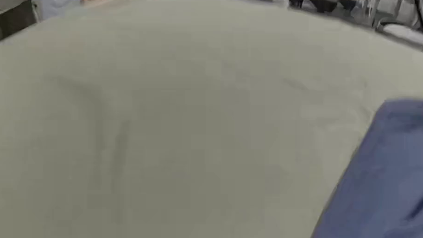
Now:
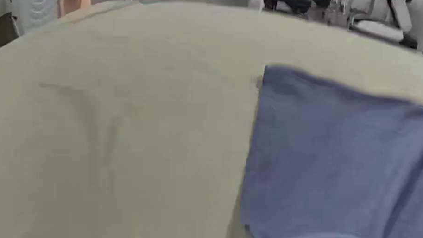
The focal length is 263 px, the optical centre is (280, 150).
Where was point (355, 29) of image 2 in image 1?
[381, 32]
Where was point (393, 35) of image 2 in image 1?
[420, 40]
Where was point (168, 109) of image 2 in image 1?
[191, 110]
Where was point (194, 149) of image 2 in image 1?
[220, 161]
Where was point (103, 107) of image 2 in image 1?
[115, 103]
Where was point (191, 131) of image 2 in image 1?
[217, 138]
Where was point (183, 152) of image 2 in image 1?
[207, 165]
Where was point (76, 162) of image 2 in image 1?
[79, 169]
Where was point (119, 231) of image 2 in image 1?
out of view
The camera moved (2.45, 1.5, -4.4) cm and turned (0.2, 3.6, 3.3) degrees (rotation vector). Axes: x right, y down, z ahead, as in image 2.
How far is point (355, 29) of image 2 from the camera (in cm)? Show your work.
Same point in image 1: (381, 32)
Lens distortion: too large to triangulate
Depth by eye ≈ 242.2 cm
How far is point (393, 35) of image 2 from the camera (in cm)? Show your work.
Same point in image 1: (420, 40)
Lens distortion: too large to triangulate
Depth by eye ≈ 228.5 cm
